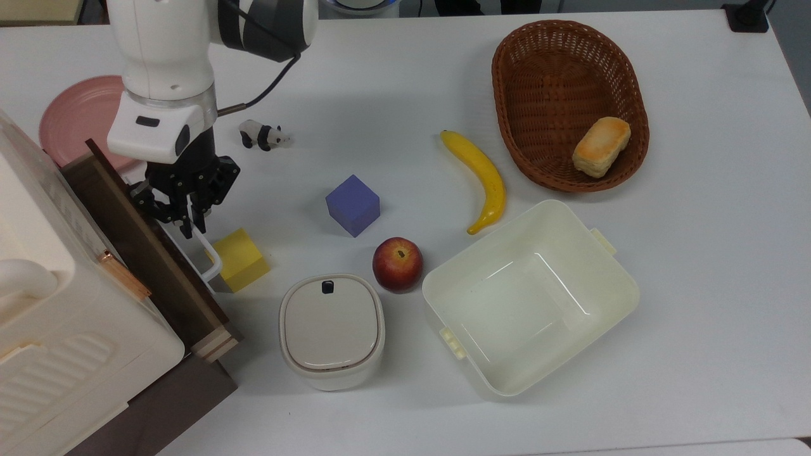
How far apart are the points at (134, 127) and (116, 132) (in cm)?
1.7
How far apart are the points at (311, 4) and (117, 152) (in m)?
0.242
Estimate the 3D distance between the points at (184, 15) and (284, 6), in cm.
10.0
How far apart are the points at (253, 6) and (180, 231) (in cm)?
30.7
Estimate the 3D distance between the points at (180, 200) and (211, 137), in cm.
9.5
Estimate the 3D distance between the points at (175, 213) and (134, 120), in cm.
17.2
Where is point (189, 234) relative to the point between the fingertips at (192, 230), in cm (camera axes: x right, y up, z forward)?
0.1, -0.5, -1.6
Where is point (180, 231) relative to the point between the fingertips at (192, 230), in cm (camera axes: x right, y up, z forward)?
-0.7, -0.2, -2.2
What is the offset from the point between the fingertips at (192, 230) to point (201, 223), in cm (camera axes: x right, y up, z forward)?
1.6, 0.9, -1.4
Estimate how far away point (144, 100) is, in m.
0.547
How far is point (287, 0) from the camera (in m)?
0.556
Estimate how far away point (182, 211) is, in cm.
69.1
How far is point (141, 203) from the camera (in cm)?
64.2
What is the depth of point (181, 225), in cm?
71.3
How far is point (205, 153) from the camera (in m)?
0.628
